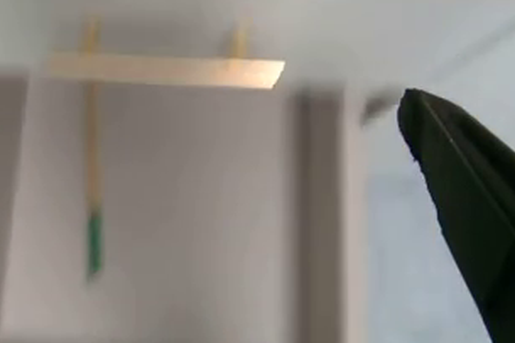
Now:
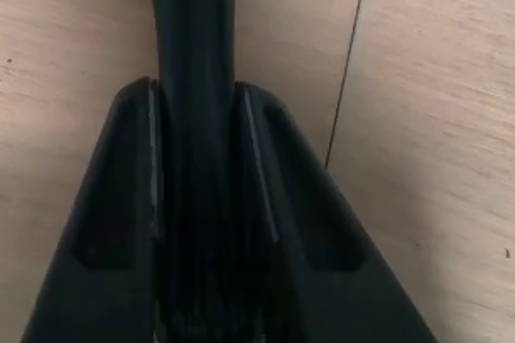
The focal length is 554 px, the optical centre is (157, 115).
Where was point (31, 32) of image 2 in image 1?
out of view
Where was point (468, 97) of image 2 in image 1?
out of view
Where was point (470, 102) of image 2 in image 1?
out of view
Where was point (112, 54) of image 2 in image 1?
out of view
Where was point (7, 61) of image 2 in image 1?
out of view
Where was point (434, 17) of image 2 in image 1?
out of view
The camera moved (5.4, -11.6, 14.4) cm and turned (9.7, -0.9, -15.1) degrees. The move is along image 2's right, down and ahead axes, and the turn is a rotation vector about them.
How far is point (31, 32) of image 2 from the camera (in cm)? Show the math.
In image 1: out of view, so can't triangulate
Depth by eye ≈ 15.8 cm
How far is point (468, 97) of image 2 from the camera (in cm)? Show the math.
In image 1: out of view, so can't triangulate
Depth by eye ≈ 16.3 cm
